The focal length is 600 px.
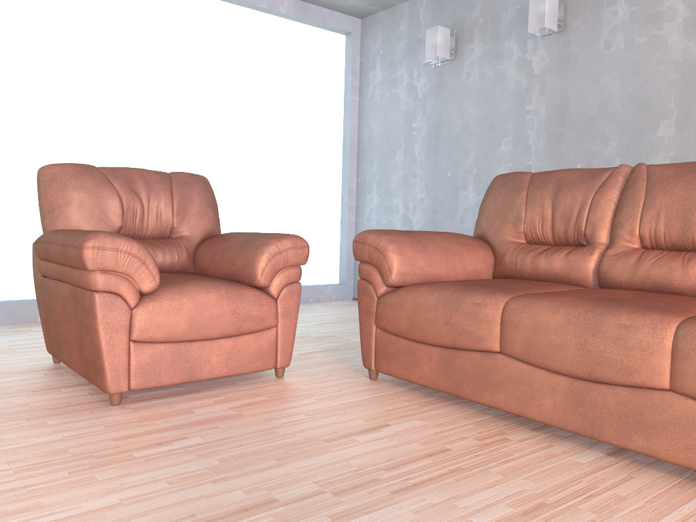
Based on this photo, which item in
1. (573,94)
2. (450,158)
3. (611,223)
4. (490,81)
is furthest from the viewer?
(450,158)

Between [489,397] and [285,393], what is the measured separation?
0.79 m

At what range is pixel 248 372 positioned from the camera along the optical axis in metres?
2.48

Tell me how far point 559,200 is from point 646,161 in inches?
41.8

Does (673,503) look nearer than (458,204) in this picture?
Yes

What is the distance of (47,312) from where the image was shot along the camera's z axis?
8.58ft

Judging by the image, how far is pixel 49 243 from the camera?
235 cm

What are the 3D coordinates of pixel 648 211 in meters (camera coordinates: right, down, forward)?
(1.17, -0.20, 2.36)

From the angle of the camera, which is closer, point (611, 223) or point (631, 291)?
point (631, 291)

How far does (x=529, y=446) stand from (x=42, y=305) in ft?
6.90

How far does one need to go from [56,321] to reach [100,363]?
1.75ft

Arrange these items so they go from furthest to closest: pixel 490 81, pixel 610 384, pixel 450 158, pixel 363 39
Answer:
pixel 363 39 > pixel 450 158 > pixel 490 81 > pixel 610 384

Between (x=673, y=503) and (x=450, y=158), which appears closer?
(x=673, y=503)

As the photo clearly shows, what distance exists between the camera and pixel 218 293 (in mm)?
2363

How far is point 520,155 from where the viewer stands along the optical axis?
13.2 feet

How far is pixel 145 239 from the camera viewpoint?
285cm

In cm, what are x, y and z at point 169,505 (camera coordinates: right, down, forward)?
(-42, 58, 142)

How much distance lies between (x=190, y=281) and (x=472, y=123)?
8.84 feet

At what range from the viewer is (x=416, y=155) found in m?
4.78

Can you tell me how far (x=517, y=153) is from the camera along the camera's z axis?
4.04 meters

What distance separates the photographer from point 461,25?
173 inches

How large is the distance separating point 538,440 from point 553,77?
8.73ft

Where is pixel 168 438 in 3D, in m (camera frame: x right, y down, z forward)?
(-0.55, 0.55, 1.86)
